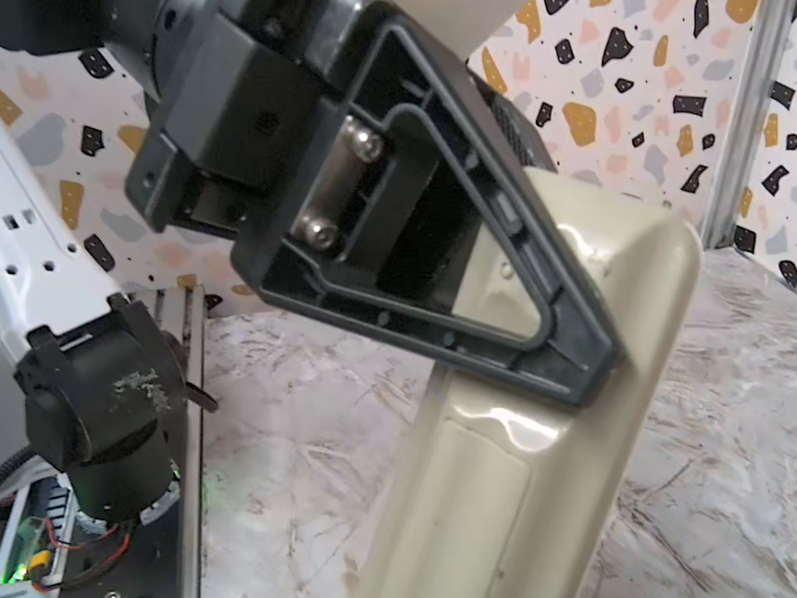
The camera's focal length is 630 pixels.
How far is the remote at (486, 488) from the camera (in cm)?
14.0
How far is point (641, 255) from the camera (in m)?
0.12
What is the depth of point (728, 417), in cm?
59.2
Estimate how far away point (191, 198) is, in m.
0.14
